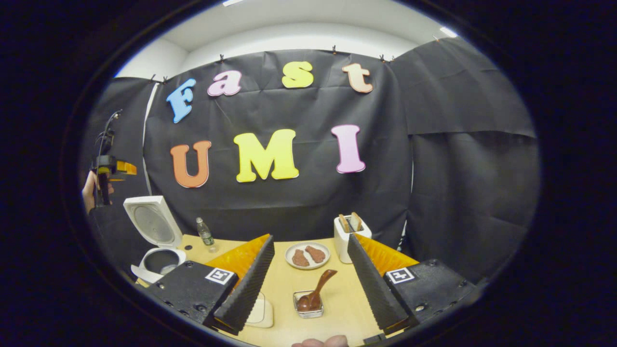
[request] From where this photo was taken, how far away is the surface at (191,140)? (Unit: m) Leave out the unit.
[reply] 0.72
[request] please estimate depth for the surface at (350,221)
(Unit: m) Leave out the unit.
[reply] 0.67
[request] Which is nearer in depth, the surface at (329,100) or the surface at (210,251)?
[reply] surface at (210,251)
[request] Estimate how far from the lens the surface at (290,176) is. (Unit: m) Leave out the unit.
[reply] 0.85
[request] Tell me the distance between the camera and the surface at (258,184). (Unit: m) Leave out the unit.
[reply] 0.83
[request] Compute the depth of the surface at (380,160) in camera coordinates. (Unit: m) Leave out the unit.
[reply] 0.90
